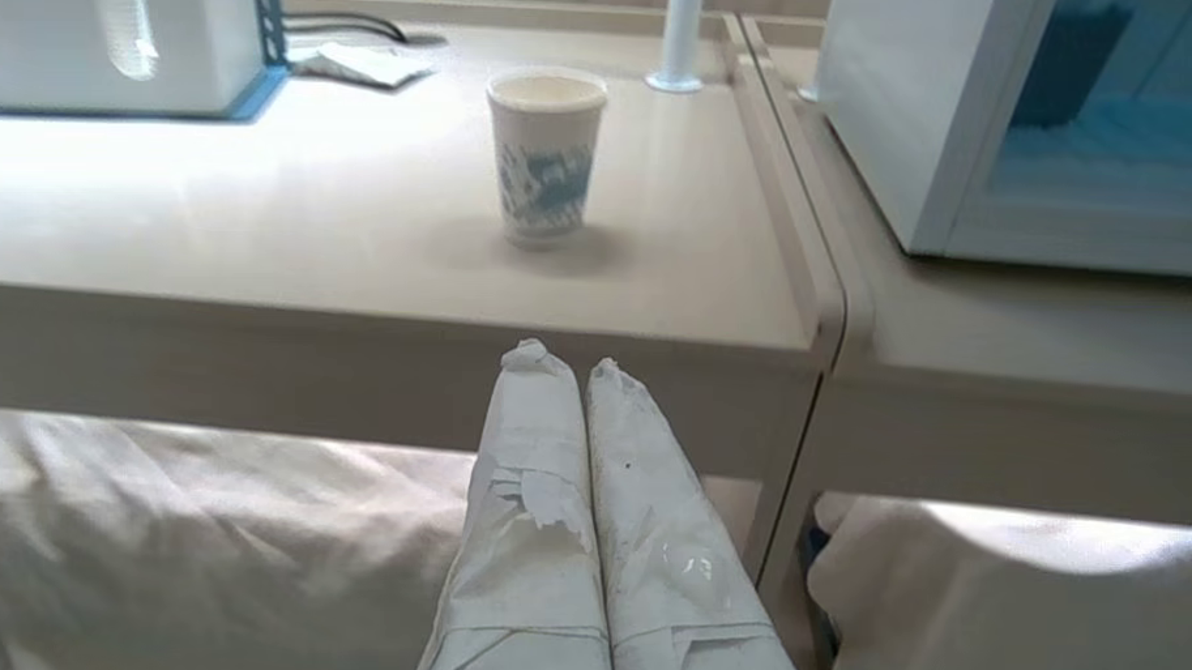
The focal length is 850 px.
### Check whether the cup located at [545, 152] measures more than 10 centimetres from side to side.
no

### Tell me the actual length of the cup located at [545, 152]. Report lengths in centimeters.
roughly 10.6 centimetres

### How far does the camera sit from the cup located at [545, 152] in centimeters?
roughly 51.3 centimetres

